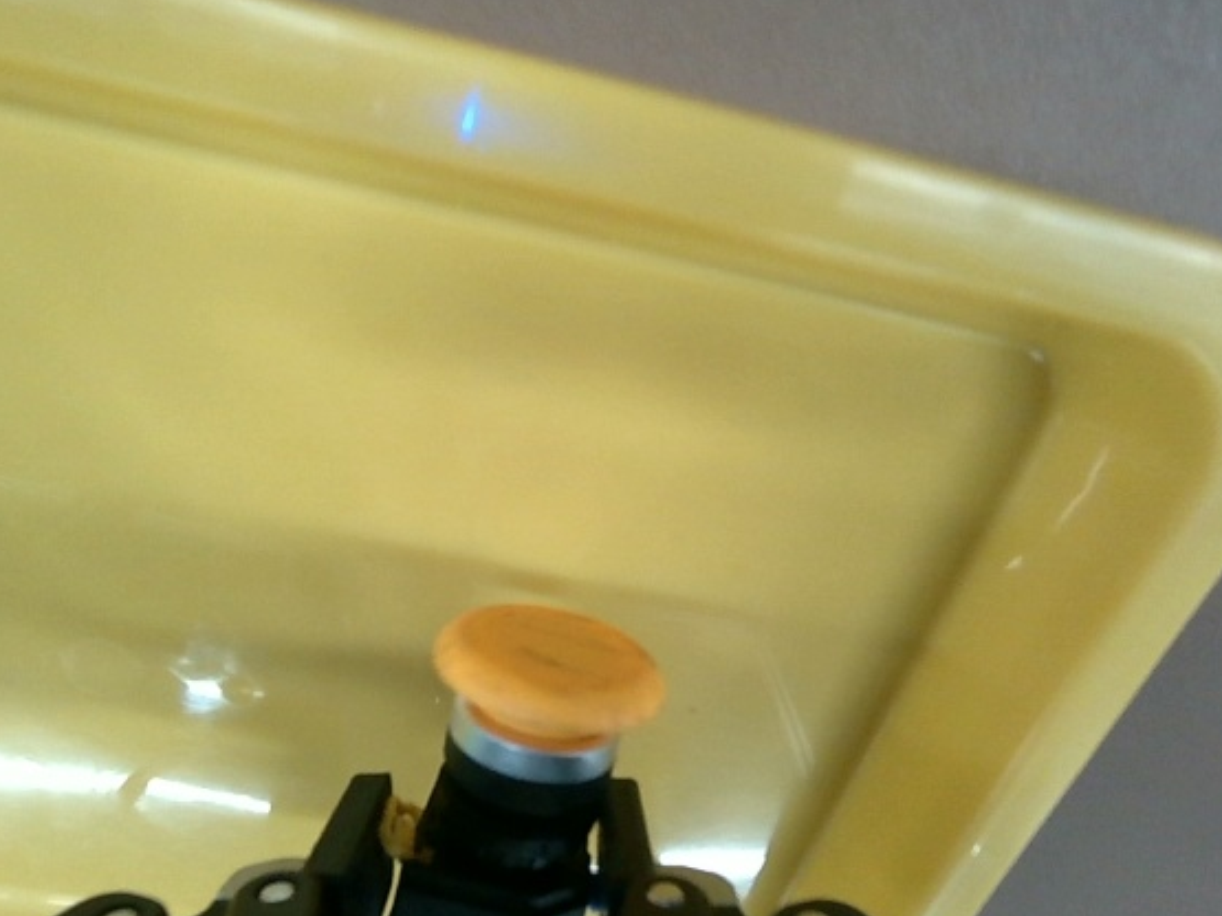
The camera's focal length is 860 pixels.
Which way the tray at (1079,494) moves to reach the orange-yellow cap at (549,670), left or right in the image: left.
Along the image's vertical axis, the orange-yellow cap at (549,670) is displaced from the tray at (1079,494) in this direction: down.
